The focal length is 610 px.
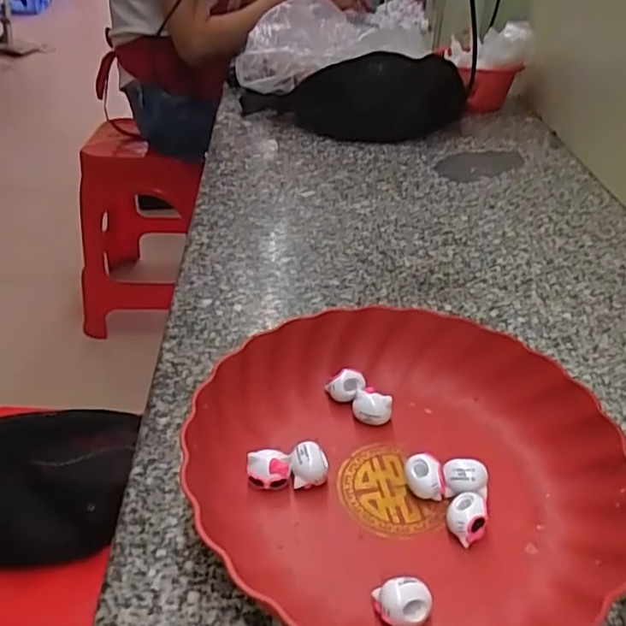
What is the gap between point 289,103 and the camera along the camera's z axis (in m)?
0.966

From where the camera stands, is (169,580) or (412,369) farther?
(412,369)

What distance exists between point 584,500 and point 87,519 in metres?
0.469

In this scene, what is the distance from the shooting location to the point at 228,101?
41.29 inches

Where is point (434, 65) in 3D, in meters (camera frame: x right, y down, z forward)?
(0.184, -0.374, 0.926)

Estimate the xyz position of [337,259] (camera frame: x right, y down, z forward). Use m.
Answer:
(0.024, -0.053, 0.605)

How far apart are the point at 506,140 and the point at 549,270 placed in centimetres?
40.4

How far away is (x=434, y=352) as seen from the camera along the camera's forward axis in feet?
1.451

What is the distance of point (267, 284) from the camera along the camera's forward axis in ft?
1.838

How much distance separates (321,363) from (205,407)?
10.7cm

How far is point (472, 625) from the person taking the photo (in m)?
0.304

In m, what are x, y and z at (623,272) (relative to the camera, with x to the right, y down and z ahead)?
(0.307, -0.040, 0.607)

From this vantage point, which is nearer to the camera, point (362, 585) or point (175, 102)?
point (362, 585)

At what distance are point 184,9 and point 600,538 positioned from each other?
121.3 cm

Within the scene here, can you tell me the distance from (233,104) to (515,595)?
90.4cm

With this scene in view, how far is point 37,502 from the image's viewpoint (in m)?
0.607

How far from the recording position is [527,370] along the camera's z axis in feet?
1.347

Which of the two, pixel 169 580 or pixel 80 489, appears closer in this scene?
pixel 169 580

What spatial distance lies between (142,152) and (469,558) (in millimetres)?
1472

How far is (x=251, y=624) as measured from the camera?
0.988 ft

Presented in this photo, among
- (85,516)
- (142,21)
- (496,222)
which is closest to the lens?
(85,516)

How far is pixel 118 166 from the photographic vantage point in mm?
1600

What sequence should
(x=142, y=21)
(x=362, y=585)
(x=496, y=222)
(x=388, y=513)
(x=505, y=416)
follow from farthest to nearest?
(x=142, y=21)
(x=496, y=222)
(x=505, y=416)
(x=388, y=513)
(x=362, y=585)
